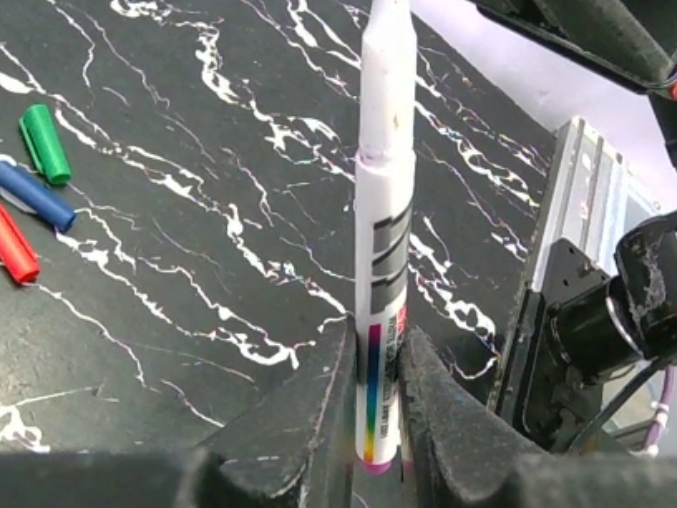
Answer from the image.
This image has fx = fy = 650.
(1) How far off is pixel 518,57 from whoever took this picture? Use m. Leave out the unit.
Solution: 0.643
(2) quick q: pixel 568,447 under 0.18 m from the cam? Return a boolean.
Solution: false
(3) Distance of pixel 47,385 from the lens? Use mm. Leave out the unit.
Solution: 289
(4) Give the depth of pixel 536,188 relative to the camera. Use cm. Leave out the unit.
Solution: 57.8
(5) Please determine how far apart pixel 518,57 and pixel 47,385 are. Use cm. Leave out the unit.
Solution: 53.3
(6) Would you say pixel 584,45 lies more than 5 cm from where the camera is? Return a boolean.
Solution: true
